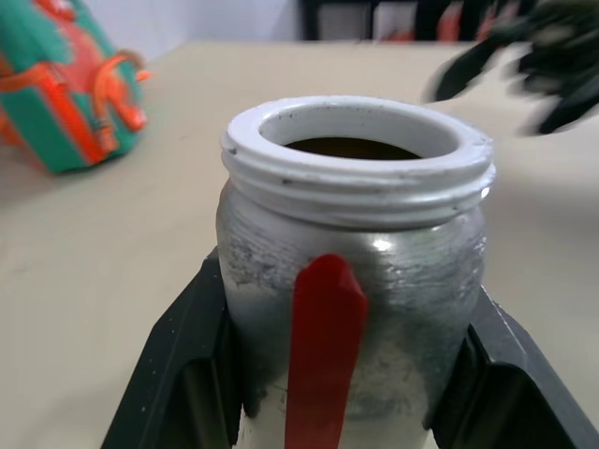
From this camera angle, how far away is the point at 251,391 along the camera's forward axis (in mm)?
67

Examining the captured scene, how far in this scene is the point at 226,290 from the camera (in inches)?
2.48

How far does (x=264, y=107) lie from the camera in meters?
0.068

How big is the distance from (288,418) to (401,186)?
4.3 centimetres

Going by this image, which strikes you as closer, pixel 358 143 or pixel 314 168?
pixel 314 168

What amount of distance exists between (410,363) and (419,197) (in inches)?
1.03

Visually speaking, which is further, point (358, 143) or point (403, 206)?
point (358, 143)

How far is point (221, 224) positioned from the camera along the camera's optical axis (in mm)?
61

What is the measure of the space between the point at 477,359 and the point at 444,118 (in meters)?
0.042

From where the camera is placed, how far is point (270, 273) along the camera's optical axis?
56mm

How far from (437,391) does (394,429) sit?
1.0 centimetres

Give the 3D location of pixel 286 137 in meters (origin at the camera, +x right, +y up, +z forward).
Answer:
(-0.002, 0.016, 0.068)

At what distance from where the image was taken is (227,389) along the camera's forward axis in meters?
0.064

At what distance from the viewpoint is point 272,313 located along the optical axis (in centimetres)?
5.8

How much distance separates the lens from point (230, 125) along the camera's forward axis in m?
0.062

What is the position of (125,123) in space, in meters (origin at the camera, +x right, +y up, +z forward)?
(-0.176, 0.103, 0.371)

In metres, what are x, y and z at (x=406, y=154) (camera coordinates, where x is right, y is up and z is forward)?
(0.020, 0.013, 0.070)

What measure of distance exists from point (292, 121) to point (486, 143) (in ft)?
0.110

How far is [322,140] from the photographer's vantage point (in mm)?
72

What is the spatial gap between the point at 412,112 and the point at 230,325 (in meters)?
0.051
